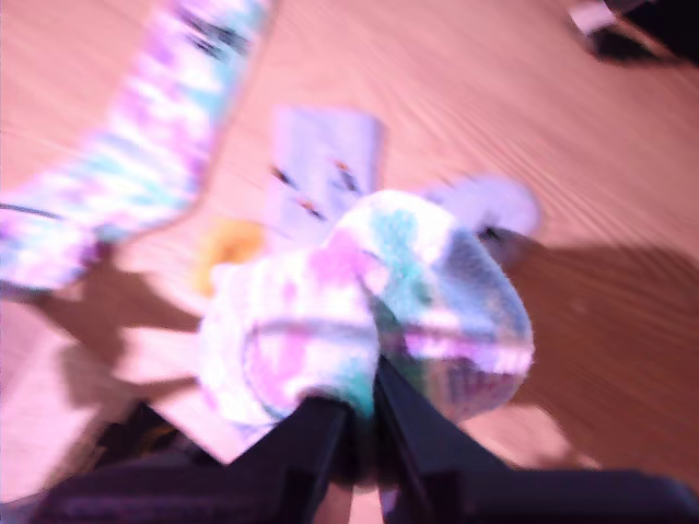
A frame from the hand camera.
The point at 57,224 further away than the point at 47,347? No
Looking at this photo, what's the depth of the point at 465,97? A rough figure will do. Approx. 37 centimeters
At what distance from the camera does the point at 136,344 appear? A rough figure will do. Approx. 38 centimeters
Say the depth of the point at 656,42. A rough figure will do. Approx. 36 centimeters
Estimate how far the point at 512,460 lies from the point at 498,216 in the physical scene. A rough figure will do. Approx. 17 centimeters
Tell me the distance from the camera to the point at 512,460. A rough figure will do. Approx. 34 centimeters
